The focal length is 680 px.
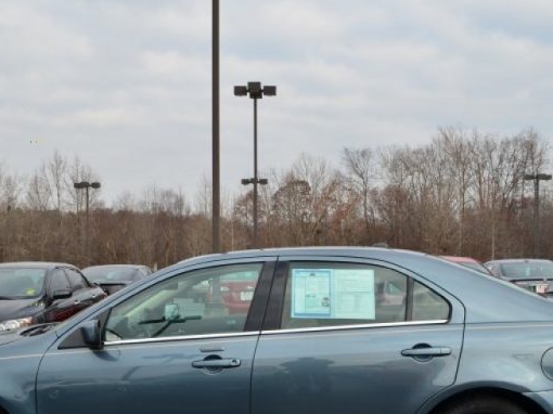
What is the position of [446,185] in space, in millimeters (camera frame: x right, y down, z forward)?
(13511, -1645, 55312)

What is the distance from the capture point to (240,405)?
13.0 ft

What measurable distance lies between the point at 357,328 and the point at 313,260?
0.54 metres

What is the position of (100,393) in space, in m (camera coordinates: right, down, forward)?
(-1.06, 1.12, 4.00)

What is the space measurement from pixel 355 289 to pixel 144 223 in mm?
54447

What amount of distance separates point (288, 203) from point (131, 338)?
44972mm

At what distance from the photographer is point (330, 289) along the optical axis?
4268 millimetres

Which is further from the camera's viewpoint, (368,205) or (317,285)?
(368,205)

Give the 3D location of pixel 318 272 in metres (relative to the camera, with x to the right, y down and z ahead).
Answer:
(0.26, 0.42, 4.33)

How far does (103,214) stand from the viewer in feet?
190

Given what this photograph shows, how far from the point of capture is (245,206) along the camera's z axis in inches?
2165

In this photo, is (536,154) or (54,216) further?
(536,154)

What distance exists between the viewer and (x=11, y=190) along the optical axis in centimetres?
4929

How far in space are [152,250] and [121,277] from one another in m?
38.9

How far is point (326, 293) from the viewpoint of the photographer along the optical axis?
4.26 metres

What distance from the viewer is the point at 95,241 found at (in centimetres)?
5491

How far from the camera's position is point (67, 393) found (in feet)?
13.2

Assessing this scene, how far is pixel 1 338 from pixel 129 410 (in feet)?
3.68

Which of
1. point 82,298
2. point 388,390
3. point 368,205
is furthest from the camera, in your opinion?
point 368,205

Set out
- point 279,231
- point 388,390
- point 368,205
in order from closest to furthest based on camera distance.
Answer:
point 388,390 → point 279,231 → point 368,205

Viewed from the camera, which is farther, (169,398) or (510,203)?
(510,203)

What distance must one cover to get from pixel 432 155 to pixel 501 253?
992 centimetres

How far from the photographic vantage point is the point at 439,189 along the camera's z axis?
54766mm
